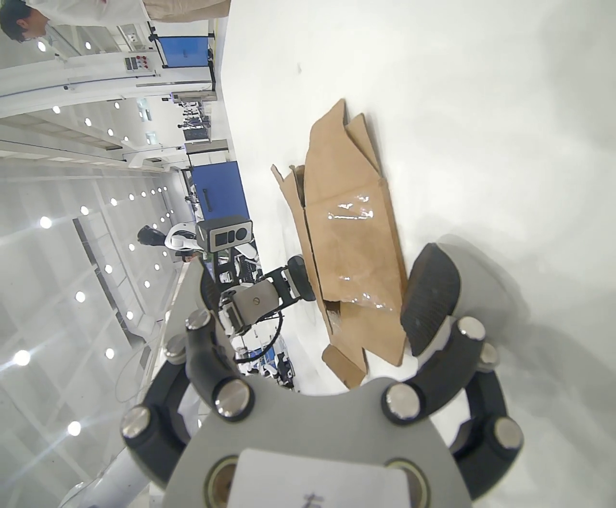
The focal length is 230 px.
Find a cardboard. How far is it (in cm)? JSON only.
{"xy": [337, 196], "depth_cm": 16.3}
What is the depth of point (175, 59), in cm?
414.7
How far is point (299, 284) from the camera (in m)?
0.284
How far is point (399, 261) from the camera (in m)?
0.135
